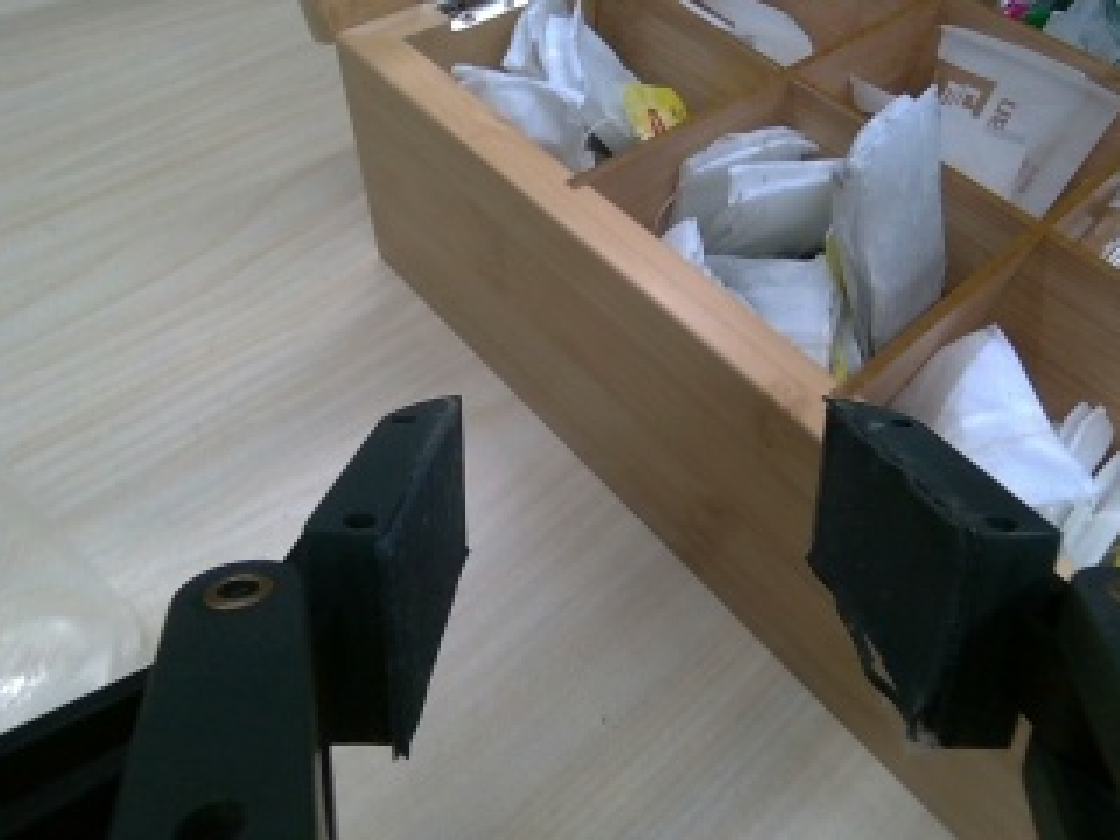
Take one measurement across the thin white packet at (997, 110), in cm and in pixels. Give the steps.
Actual size ≈ 4.4 cm
Opposite edges: (938, 78), (1082, 157)
Apparent size = √((1082 − 938)² + (157 − 78)²) = 164 px
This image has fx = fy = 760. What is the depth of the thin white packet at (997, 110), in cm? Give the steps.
Distance = focal length × actual size / apparent size = 760 × 4.4 / 164 = 20.4 cm
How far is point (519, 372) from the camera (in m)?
0.210
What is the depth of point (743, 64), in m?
0.195
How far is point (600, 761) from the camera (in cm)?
16.5
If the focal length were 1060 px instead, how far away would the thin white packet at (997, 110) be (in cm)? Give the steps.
Distance = focal length × actual size / apparent size = 1060 × 4.4 / 164 = 28.4 cm
